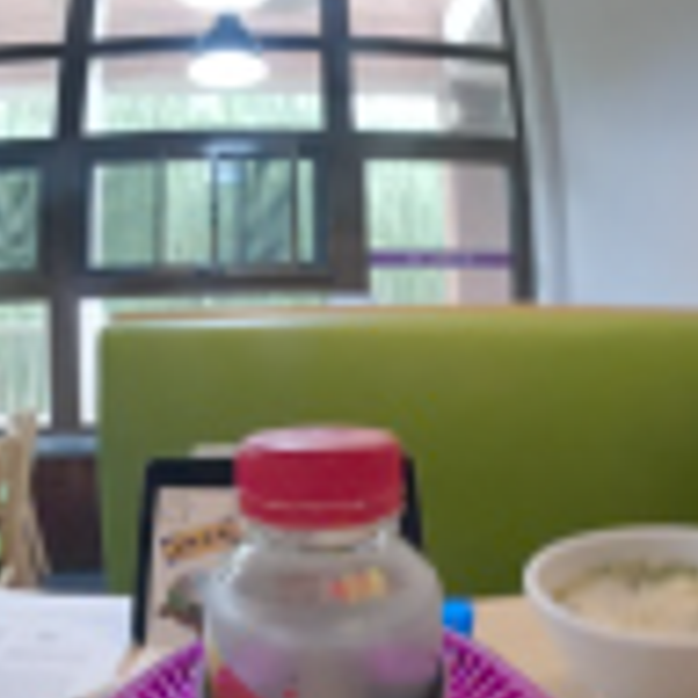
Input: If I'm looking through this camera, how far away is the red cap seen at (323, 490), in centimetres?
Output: Roughly 10.5 cm from the viewpoint.
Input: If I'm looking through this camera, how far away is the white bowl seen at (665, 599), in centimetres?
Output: Roughly 36.9 cm from the viewpoint.
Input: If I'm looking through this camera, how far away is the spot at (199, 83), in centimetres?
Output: Roughly 280.7 cm from the viewpoint.
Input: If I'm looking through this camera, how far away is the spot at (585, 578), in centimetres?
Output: Roughly 41.6 cm from the viewpoint.
